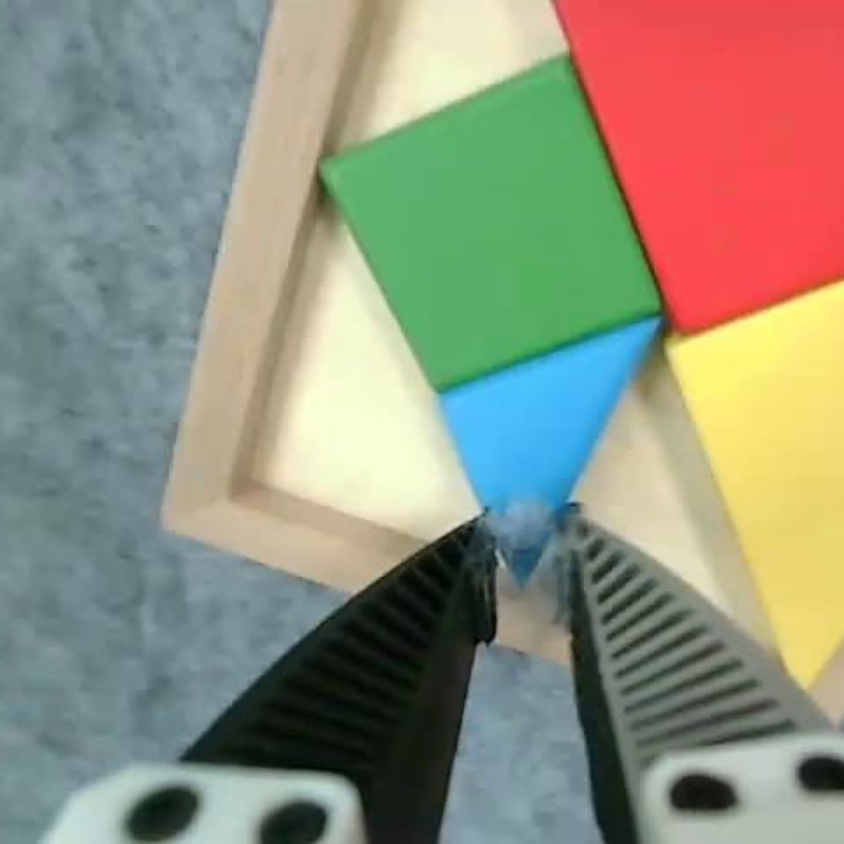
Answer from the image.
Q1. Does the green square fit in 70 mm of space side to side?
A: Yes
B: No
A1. A

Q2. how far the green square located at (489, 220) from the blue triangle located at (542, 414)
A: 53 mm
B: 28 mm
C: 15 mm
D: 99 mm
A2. B

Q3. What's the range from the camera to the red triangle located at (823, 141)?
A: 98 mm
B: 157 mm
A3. A

